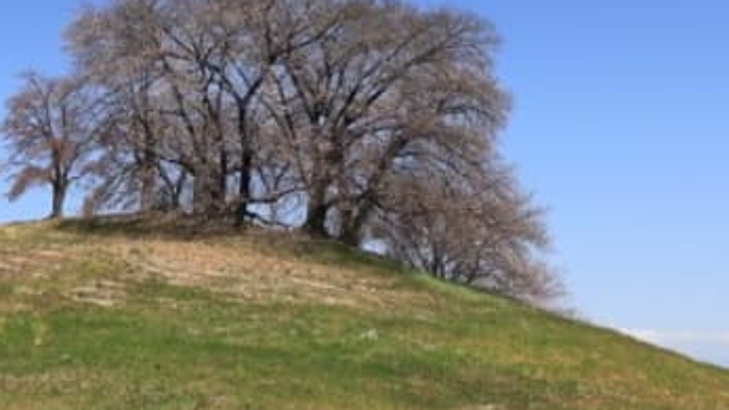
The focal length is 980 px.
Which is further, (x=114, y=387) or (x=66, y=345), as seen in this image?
(x=66, y=345)

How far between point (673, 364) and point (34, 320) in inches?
721

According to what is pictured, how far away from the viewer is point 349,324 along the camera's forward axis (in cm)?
2671

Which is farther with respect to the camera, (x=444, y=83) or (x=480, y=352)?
(x=444, y=83)

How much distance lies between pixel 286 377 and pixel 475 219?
949 inches

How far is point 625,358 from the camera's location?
28076 mm

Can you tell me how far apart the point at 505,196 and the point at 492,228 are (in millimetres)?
1968

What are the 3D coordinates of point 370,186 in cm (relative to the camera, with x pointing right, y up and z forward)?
(24, 81, 4241)

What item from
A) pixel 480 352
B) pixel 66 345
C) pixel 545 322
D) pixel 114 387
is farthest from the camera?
pixel 545 322

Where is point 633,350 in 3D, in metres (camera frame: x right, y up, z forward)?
(8.18, -4.44, 30.58)

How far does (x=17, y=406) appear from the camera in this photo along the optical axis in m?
14.0

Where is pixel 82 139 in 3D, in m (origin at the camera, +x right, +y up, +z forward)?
(-12.36, 2.87, 42.08)

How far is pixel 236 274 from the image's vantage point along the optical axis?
110ft

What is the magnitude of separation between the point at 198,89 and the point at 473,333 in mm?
19632

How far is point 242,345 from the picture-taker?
72.4 feet

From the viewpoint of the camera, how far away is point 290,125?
43.6 m

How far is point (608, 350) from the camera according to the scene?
29.0 m

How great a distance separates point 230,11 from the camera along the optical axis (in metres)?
42.4

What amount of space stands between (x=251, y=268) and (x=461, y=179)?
474 inches

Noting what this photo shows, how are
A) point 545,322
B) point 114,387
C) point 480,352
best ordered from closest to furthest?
point 114,387 < point 480,352 < point 545,322

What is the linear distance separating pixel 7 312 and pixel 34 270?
790 centimetres

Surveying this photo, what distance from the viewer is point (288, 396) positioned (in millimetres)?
17176

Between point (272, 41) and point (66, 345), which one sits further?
point (272, 41)
